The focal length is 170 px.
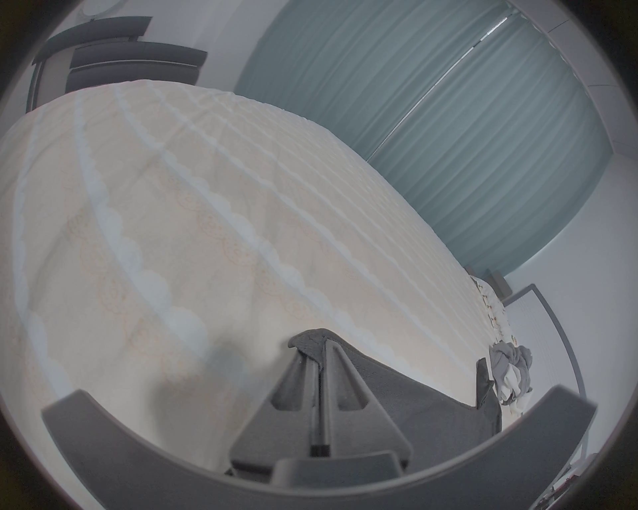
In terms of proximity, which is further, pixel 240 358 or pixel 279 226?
pixel 279 226

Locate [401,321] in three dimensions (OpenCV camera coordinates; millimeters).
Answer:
(101, 82, 191)

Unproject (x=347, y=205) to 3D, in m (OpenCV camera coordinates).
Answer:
(0.051, -0.088, 0.300)

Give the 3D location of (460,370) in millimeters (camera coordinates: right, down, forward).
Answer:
(245, 200, 211)

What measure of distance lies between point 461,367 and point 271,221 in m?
0.383

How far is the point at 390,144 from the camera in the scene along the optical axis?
1.158 metres

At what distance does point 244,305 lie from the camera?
0.102 metres

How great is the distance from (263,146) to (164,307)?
0.281 m

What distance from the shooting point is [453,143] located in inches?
37.90

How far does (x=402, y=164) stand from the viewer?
3.908 feet

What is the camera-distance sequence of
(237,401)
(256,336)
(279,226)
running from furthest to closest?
(279,226), (256,336), (237,401)

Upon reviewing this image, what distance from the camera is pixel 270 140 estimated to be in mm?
292

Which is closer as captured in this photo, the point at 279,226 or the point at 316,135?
the point at 279,226

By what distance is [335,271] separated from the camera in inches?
6.84

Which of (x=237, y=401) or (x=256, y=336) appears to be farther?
(x=256, y=336)

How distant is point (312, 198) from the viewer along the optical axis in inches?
9.39

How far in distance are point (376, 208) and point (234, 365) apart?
0.423 metres

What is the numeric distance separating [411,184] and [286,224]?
56.07 inches

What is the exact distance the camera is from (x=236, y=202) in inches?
5.78

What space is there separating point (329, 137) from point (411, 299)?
882mm

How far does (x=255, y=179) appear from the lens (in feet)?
0.608

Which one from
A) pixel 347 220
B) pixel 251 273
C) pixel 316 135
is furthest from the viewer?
pixel 316 135

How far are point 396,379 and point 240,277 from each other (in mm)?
149
